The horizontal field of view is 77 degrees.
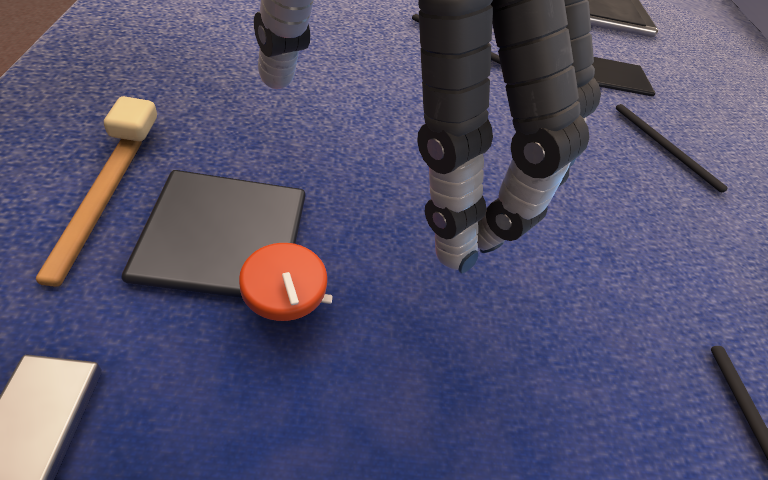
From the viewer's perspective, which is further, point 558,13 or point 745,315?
point 745,315

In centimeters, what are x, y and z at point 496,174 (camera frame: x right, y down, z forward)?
(12.9, -7.5, 55.8)

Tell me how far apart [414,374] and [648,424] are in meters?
0.19

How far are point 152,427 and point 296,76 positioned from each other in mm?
440

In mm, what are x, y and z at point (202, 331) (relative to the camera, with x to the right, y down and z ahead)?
(-141, 71, 378)

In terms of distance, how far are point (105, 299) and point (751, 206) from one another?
2.345 ft

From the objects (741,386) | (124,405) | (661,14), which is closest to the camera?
(124,405)

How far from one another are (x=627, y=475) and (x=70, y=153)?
560mm

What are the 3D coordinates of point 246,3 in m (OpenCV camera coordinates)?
(-0.200, -0.343, 0.706)

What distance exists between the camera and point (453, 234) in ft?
0.71

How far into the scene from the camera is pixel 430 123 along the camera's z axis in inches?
7.51

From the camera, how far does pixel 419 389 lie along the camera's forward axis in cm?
37.8

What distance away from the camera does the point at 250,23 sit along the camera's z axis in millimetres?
673

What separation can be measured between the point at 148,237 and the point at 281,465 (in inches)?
8.55

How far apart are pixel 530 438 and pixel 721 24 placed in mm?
1009

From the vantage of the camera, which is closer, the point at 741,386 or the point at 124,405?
the point at 124,405

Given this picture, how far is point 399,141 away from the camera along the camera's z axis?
56.6cm

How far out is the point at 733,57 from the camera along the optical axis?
879 millimetres

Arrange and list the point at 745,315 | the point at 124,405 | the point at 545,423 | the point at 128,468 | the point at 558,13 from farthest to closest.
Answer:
the point at 745,315 > the point at 545,423 > the point at 124,405 > the point at 128,468 > the point at 558,13

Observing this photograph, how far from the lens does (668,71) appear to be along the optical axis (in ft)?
2.62

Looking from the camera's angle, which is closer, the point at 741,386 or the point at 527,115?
the point at 527,115

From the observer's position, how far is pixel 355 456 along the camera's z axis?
1.112 ft

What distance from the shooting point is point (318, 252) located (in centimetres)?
44.5
